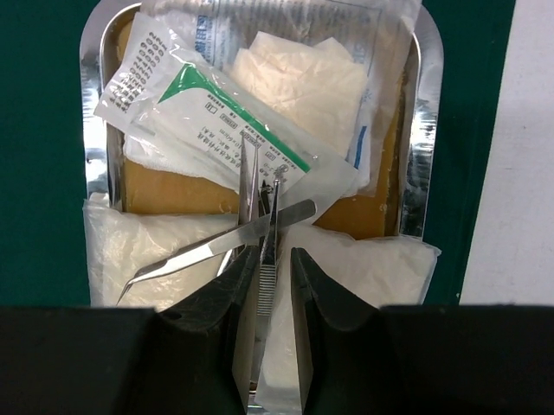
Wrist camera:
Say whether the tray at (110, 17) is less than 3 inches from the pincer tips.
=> No
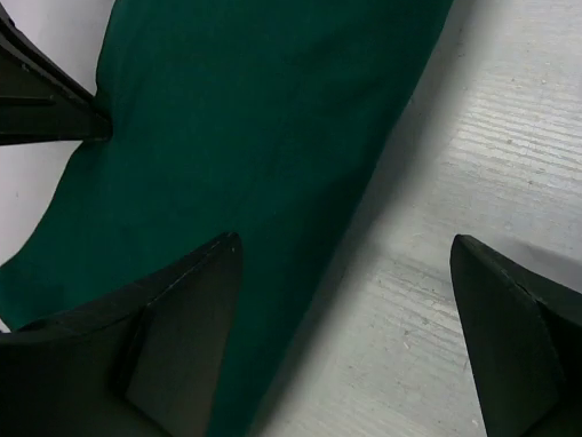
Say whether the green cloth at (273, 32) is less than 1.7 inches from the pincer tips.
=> No
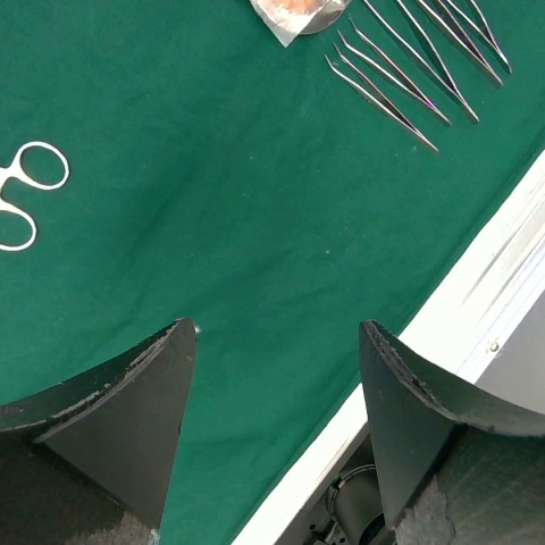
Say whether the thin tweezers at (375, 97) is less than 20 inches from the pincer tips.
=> Yes
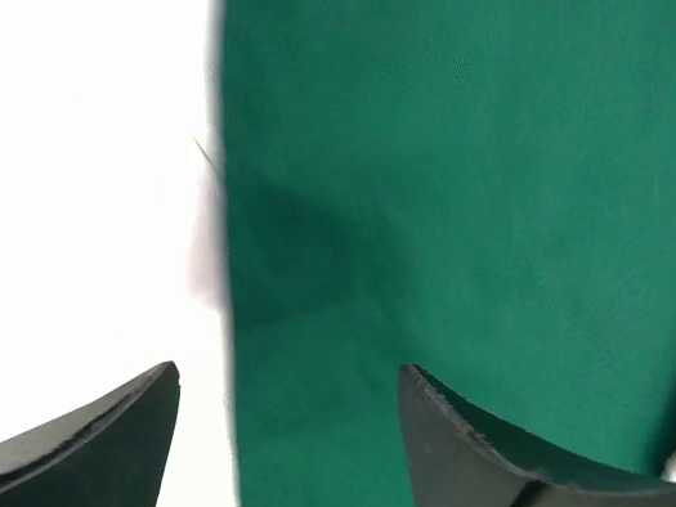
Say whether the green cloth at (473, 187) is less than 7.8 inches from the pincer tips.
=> Yes
